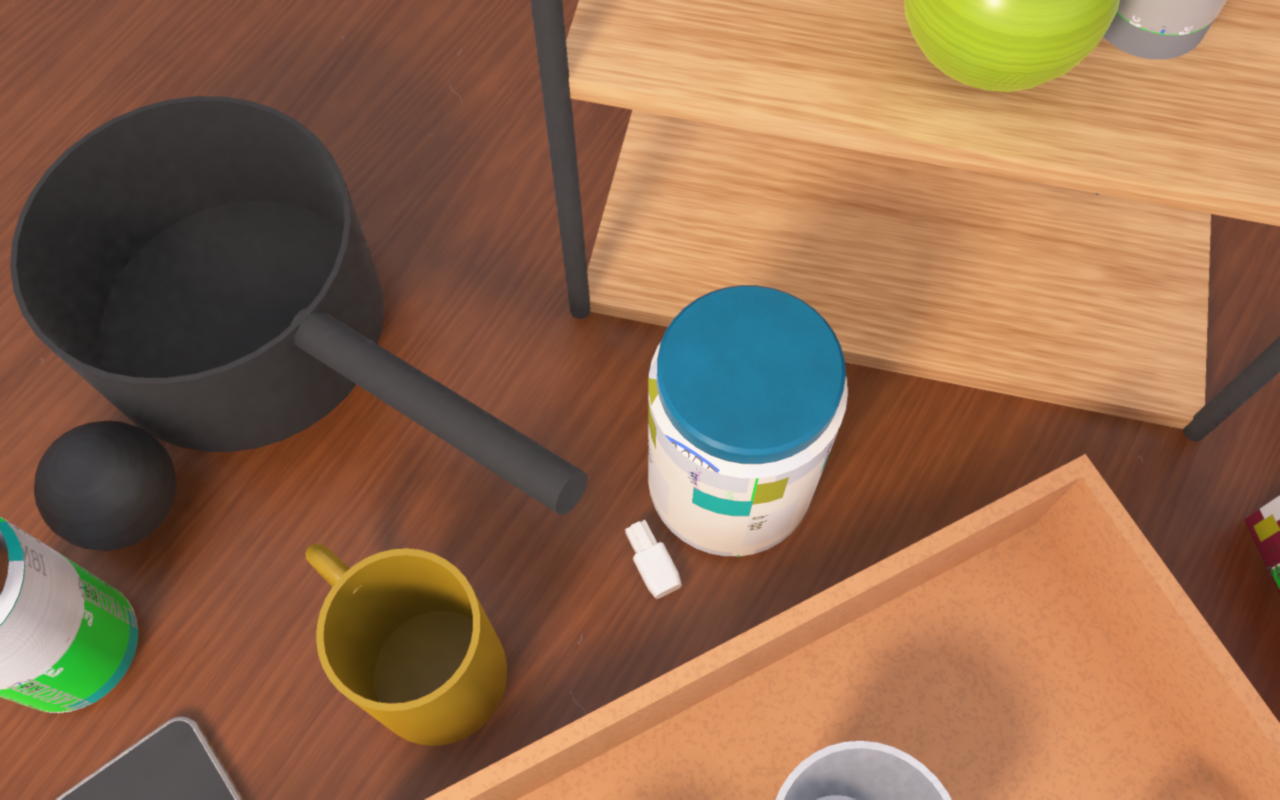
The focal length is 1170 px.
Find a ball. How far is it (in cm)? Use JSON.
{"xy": [105, 485], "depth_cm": 56.9}
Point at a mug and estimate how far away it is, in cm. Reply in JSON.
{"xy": [409, 643], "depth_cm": 59.5}
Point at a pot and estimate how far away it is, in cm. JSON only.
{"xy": [219, 277], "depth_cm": 68.4}
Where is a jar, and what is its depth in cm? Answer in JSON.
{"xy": [742, 417], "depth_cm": 49.3}
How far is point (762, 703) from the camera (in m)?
0.583
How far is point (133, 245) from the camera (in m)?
0.685
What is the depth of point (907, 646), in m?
0.594
